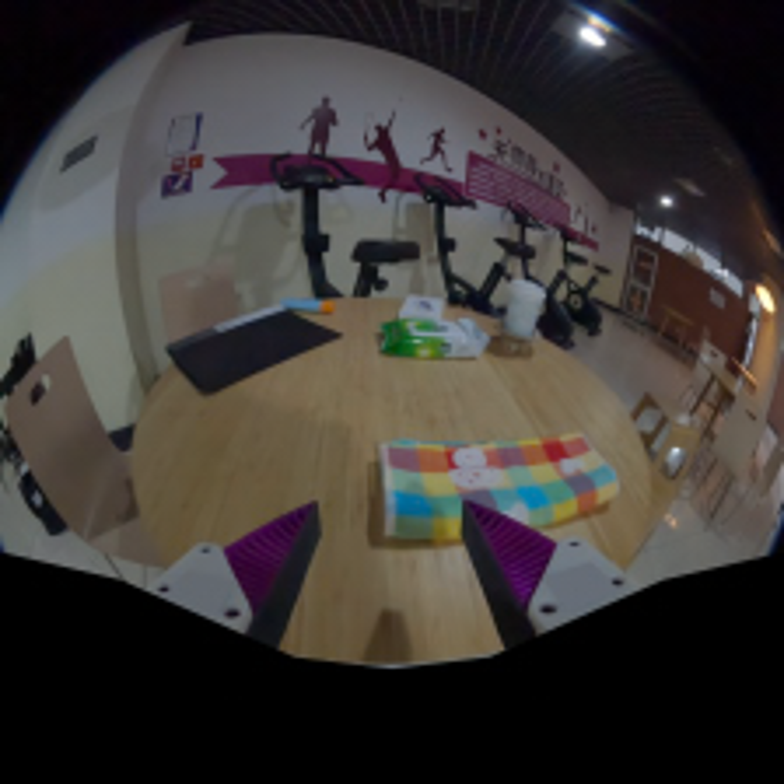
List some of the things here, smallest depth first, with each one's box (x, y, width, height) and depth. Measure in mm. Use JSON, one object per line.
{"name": "colorful checkered towel", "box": [382, 434, 238, 105], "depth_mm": 306}
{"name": "black mat", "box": [168, 312, 172, 84], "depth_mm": 495}
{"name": "green white wipes package", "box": [382, 318, 108, 42], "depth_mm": 580}
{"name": "white plastic cup", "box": [504, 280, 42, 60], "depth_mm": 596}
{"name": "wooden chair", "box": [158, 259, 80, 84], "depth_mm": 1087}
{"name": "black exercise bike", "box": [270, 154, 150, 144], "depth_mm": 1366}
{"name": "black exercise bike", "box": [413, 175, 98, 143], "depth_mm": 2250}
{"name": "black exercise bike", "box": [497, 203, 77, 147], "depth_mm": 3039}
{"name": "black exercise bike", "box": [560, 231, 52, 105], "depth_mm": 3859}

